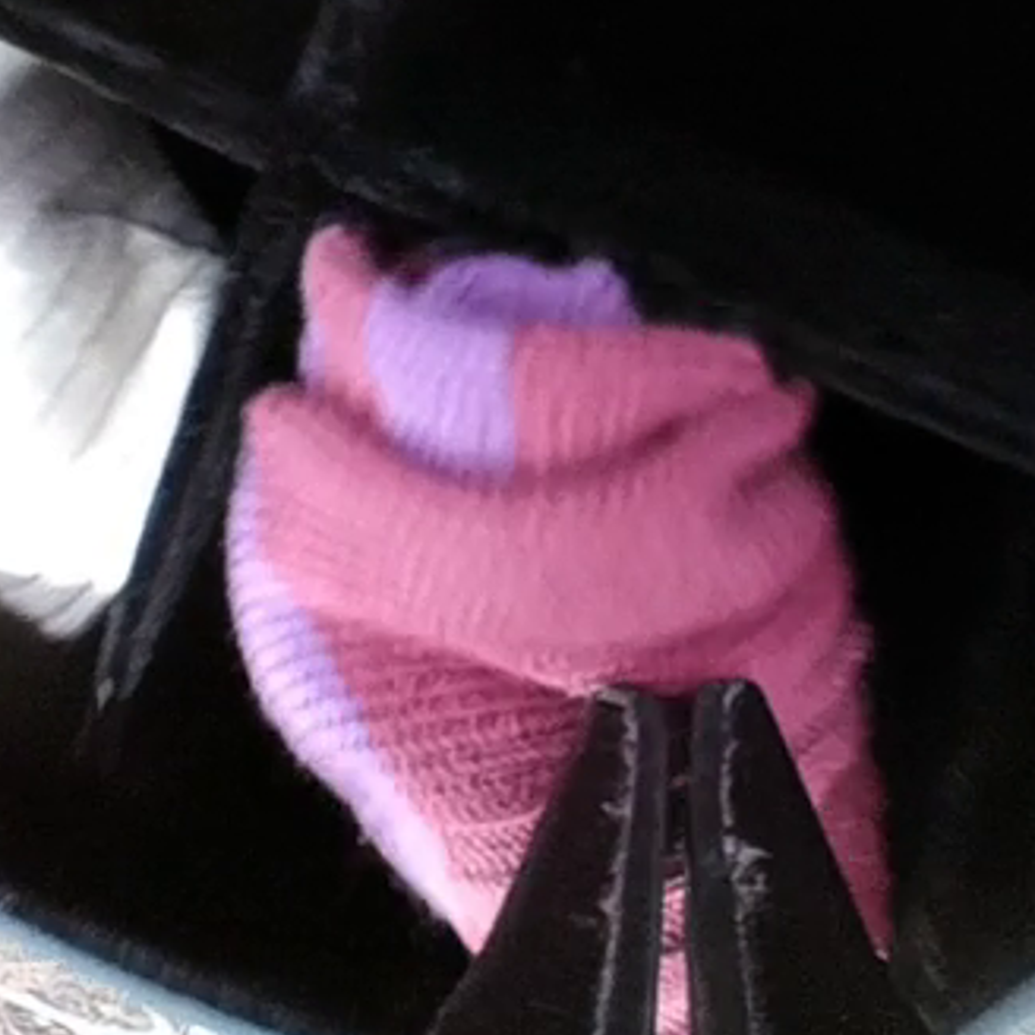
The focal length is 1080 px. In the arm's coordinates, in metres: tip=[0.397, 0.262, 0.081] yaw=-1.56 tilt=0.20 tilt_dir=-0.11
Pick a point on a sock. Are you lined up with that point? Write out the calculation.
Sock: pixel (519, 500)
Going straight down, the gripper lands at: (680, 728)
Gap right in the image ~ -0.012 m
Gap up in the image ~ 0.018 m
Image right, in the arm's axes = (cos(yaw), sin(yaw)) = (cos(-1.56), sin(-1.56)) = (0.011, -1.000)
Image up, in the arm's axes = (-sin(yaw), cos(yaw)) = (1.000, 0.011)
Move = gap right * image right + gap up * image up = -0.012 * (0.011, -1.000) + 0.018 * (1.000, 0.011) = (0.018, 0.012) m
Goal = tip + move = (0.397, 0.262) + (0.018, 0.012) = (0.415, 0.274) m
Distance to move = sqrt(0.018**2 + 0.012**2) = 0.022 m
Lined up (within 0.02 m)? 0.022 >= 0.02, so no
